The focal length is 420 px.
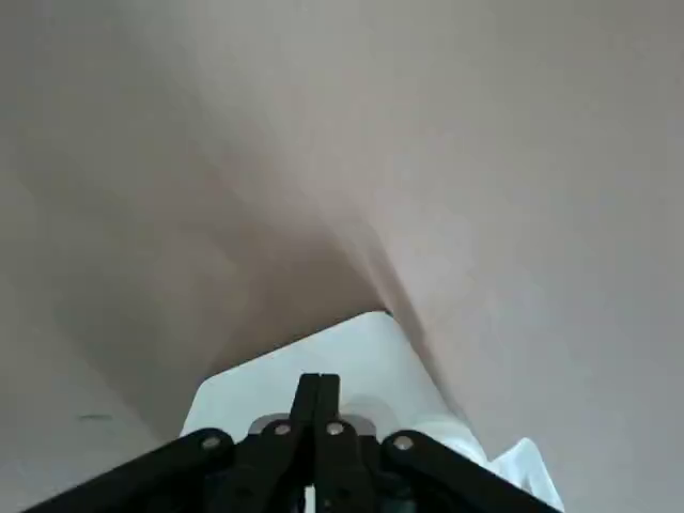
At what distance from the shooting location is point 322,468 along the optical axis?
87 millimetres

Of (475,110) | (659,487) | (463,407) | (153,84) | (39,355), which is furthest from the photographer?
(659,487)

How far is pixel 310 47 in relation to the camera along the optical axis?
0.198m

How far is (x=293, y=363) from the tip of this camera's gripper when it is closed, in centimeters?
7.2

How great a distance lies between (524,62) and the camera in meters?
0.212

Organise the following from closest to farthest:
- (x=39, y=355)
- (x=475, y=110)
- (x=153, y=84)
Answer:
(x=153, y=84)
(x=475, y=110)
(x=39, y=355)

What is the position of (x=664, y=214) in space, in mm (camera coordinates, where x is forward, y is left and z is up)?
(255, -199, 30)

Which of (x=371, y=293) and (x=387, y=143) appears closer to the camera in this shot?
(x=387, y=143)

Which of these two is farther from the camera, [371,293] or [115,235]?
[371,293]

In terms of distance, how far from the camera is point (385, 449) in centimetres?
10.3

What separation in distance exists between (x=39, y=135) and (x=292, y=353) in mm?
169

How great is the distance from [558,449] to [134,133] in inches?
14.27

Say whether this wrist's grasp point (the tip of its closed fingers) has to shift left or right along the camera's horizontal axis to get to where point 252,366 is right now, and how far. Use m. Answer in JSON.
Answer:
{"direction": "left", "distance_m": 0.046}

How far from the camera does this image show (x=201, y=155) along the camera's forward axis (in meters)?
0.211

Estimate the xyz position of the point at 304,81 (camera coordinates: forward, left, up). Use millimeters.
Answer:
(204, 20, 89)

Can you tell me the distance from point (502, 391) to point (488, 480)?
225mm

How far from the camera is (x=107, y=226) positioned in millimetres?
218

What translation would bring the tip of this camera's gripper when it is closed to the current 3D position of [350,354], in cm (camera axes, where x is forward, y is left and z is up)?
(5.6, -1.1, 0.4)

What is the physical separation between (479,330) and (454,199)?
0.092m

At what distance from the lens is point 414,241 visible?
24.2 centimetres

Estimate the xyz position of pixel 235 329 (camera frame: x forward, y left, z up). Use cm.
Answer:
(24.9, 6.5, -4.0)

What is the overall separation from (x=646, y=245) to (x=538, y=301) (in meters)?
0.076

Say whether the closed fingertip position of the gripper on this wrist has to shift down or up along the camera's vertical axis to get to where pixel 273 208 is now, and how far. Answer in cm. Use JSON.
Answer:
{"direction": "up", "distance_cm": 8.0}

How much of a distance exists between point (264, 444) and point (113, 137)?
0.570ft

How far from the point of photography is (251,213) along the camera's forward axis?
0.737 feet

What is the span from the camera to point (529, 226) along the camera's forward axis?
247 mm

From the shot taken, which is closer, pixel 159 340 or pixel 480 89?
pixel 480 89
